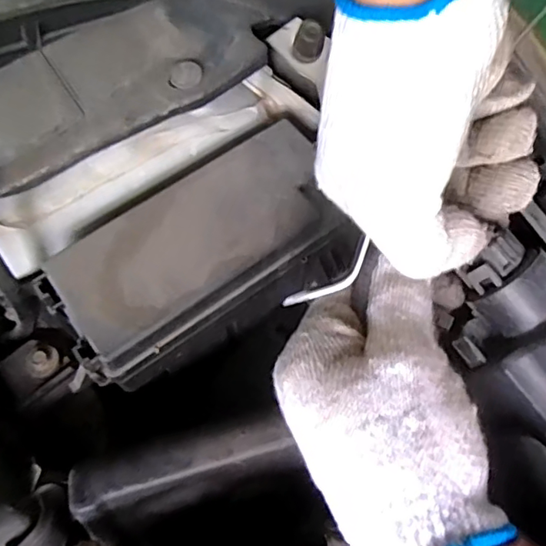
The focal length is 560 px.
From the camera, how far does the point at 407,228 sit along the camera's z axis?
0.220 m

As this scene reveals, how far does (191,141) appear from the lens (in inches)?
14.47

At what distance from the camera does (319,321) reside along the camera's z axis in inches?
9.37

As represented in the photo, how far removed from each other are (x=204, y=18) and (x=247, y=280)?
17.2 cm

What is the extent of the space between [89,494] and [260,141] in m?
0.230

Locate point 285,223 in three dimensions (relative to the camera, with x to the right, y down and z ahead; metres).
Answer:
(0.008, -0.030, 0.331)

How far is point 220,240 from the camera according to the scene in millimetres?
328

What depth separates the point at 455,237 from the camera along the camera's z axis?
0.738 ft

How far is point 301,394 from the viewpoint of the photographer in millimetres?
221

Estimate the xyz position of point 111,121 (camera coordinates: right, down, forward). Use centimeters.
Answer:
(-9.4, -8.8, 32.4)

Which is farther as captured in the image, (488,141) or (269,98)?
(269,98)

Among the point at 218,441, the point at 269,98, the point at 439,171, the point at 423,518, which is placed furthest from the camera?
the point at 269,98

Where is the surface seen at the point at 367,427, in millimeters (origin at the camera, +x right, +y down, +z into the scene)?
(34, 56, 202)

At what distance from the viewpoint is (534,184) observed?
241 mm

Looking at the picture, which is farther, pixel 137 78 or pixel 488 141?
pixel 137 78

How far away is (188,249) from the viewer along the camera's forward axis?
0.326 meters

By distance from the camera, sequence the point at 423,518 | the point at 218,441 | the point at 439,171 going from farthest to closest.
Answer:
the point at 218,441 → the point at 439,171 → the point at 423,518

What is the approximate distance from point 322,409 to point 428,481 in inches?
1.77

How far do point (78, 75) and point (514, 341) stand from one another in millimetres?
273

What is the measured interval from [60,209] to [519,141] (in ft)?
0.850

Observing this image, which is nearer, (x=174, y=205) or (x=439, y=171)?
(x=439, y=171)

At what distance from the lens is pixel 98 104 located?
1.060 ft

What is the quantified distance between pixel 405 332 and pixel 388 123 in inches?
3.21
